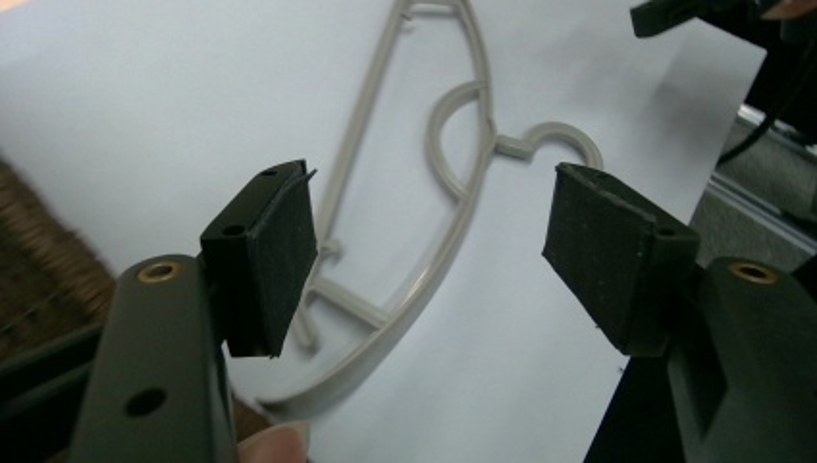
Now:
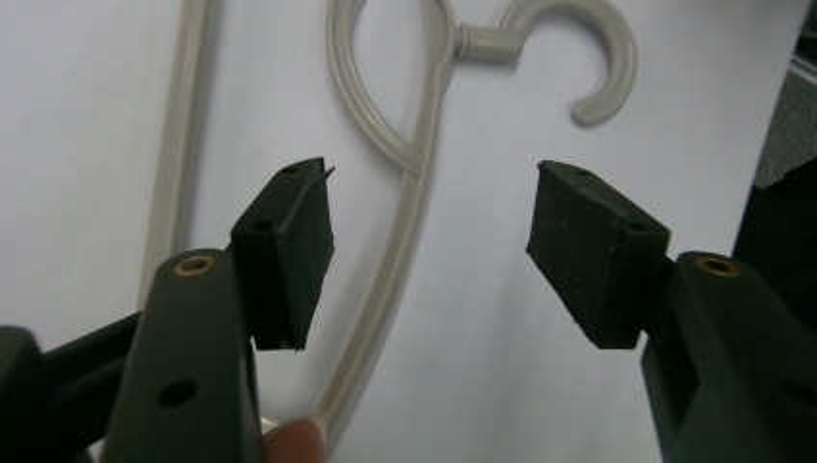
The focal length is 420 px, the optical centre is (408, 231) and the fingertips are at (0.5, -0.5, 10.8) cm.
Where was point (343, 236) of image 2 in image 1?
[409, 245]
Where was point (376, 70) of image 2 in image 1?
[450, 149]
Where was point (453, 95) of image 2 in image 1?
[491, 172]
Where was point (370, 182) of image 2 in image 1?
[438, 208]
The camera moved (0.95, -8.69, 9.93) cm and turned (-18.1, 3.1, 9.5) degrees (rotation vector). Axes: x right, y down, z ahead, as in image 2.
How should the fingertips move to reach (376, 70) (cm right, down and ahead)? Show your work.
Match in image 1: (450, 149)
Lens distortion: small
Corrected for the turn = (450, 149) rotated by (18.1, -3.1, -9.5) degrees = (403, -7)
Shift in y = -7 - 70 = -77 px
Pixels from centre = -7 - 231 = -238 px
Depth = (focal length × move down - pixels from centre × move ahead) / shift = (420 × (-8.69) - (-238) × 9.93) / (-77) = (-3649.8 - (-2363.34)) / (-77) = -1286.46 / (-77) = 16.7 cm
Right of the camera = (x - centre x) × depth / focal length = (376 - 408) × 16.7 / 420 = -1.3 cm
Down from the camera = (y - centre y) × depth / focal length = (70 - 231) × 16.7 / 420 = -6.4 cm
Offset = (right, down, depth) - fingertips = (-1.3, -6.4, 16.7) - (0.5, -0.5, 10.8) = (-1.8, -5.9, 5.9) cm
Would closing now pinch that exact spot? no
